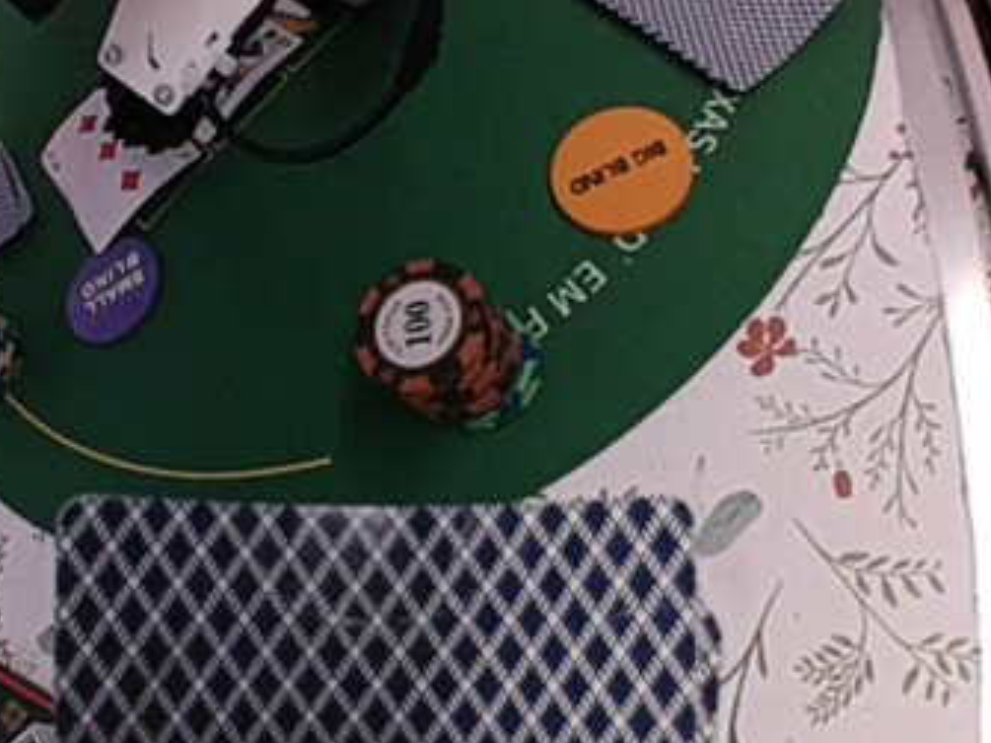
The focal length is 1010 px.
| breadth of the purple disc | 4.7 cm |
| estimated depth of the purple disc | 40.1 cm |
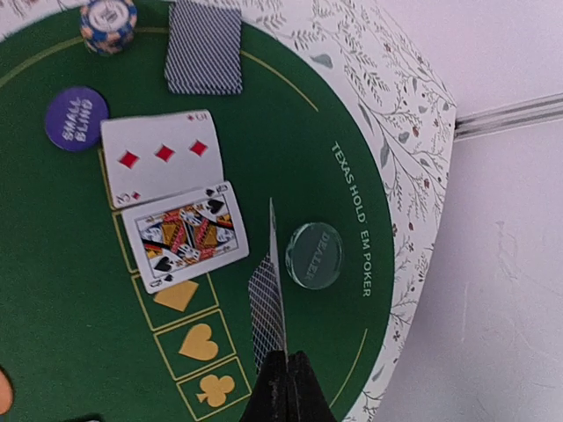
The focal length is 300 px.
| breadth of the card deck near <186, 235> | 5.9 cm |
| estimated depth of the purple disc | 16.4 cm |
